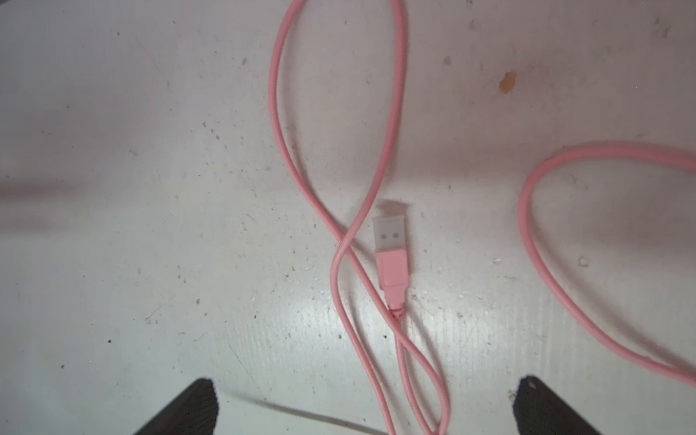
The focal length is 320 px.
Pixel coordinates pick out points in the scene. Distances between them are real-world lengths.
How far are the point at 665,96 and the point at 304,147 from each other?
0.151 meters

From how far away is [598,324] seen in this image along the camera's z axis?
0.133m

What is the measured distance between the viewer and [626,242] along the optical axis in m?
0.123

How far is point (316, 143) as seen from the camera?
0.548 feet

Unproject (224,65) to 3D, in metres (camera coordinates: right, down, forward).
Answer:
(-0.067, -0.078, 0.179)

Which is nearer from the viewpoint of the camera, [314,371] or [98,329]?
[314,371]

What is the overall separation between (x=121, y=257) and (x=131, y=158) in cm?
7.1

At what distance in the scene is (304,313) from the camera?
191 mm

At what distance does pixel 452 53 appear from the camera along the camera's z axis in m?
0.134

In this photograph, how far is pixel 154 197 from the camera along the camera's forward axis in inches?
8.64

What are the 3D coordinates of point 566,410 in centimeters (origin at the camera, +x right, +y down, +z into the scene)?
(5.3, 4.4, 7.5)

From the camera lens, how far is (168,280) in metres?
0.230

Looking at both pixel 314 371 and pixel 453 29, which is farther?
pixel 314 371

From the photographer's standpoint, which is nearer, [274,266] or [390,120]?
[390,120]

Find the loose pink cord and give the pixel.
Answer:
(345, 243)

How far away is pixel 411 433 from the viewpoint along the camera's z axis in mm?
179

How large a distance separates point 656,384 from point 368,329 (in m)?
0.128

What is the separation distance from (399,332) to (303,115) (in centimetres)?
11.6
